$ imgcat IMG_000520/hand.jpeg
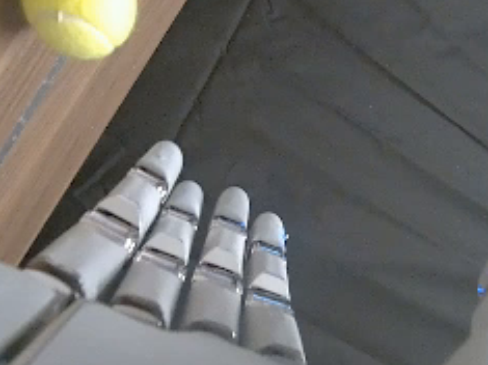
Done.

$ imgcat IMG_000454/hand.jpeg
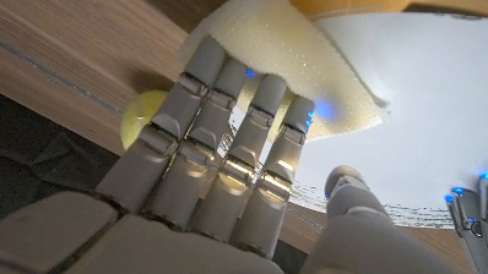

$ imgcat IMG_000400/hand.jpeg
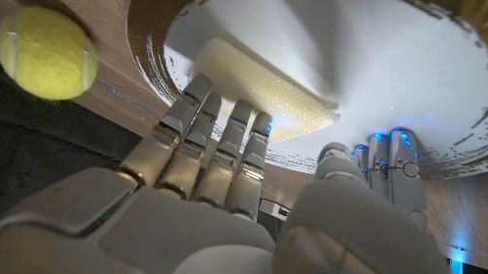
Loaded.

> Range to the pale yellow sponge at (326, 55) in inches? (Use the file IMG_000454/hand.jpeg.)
The camera is separated from the pale yellow sponge at (326, 55) by 4.7 inches.
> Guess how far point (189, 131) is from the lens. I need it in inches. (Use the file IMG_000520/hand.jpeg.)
Measured from the camera, point (189, 131) is 26.1 inches away.
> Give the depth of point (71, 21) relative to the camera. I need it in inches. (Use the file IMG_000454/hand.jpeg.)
The photo places point (71, 21) at a depth of 6.2 inches.
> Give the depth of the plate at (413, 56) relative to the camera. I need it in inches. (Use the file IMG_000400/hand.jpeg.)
The camera depth at the plate at (413, 56) is 4.1 inches.
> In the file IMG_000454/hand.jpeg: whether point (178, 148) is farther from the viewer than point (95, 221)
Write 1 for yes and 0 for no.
1
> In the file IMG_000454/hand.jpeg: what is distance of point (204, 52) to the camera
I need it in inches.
The photo places point (204, 52) at a depth of 4.8 inches.
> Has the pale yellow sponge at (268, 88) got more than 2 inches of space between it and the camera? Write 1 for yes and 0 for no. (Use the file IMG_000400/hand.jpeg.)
1
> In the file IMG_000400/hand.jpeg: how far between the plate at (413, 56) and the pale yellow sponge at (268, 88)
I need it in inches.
The distance separating the plate at (413, 56) and the pale yellow sponge at (268, 88) is roughly 2.6 inches.
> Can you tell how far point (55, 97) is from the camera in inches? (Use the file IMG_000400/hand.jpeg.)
The depth of point (55, 97) is 6.4 inches.
